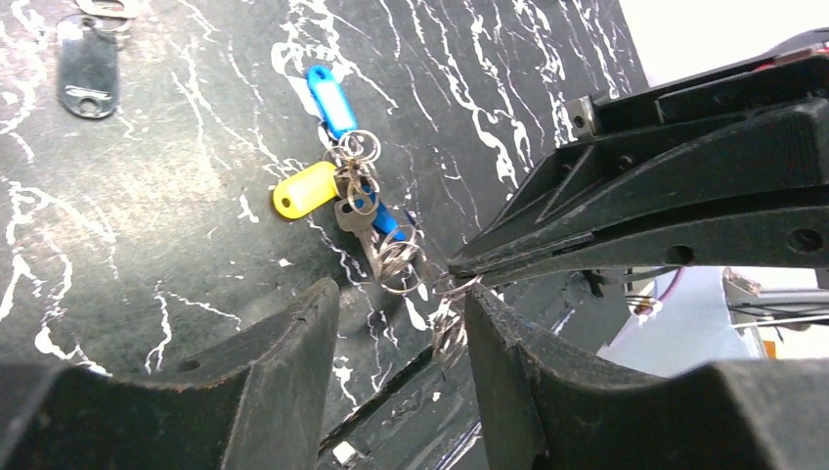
Which is closer, the blue-tagged key at (327, 90) or the silver key at (355, 222), to the gripper fingertips? Reply in plain English. -> the silver key
